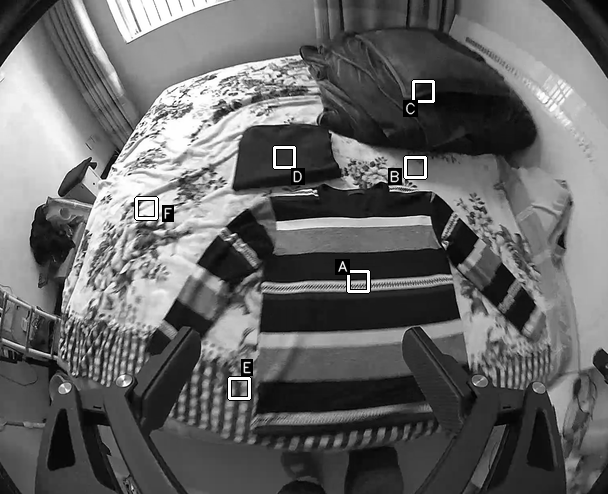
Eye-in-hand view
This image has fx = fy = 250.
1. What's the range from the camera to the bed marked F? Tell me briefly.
Somewhere near 683 mm.
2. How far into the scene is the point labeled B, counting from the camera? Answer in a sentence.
It's 657 mm away.
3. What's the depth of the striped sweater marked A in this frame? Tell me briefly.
524 mm from the camera.
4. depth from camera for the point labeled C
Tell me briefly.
500 mm, roughly.
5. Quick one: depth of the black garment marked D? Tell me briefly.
680 mm from the camera.
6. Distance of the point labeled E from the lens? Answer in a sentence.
That's 437 mm.
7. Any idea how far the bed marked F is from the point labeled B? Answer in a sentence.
They're about 861 mm apart.
